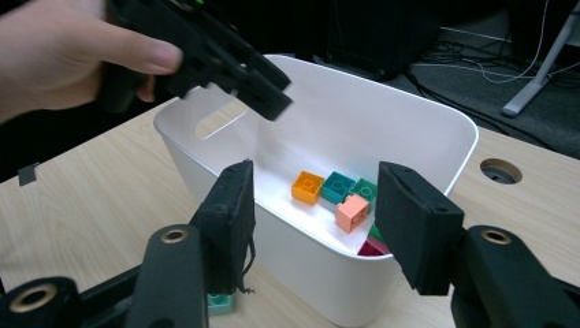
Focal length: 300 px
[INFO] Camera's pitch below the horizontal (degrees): 44 deg
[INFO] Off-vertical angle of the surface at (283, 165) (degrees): 85 deg
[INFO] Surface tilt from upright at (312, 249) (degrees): 3 deg
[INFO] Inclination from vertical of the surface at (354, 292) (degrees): 3 deg
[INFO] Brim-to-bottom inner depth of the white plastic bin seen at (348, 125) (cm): 14.3 centimetres
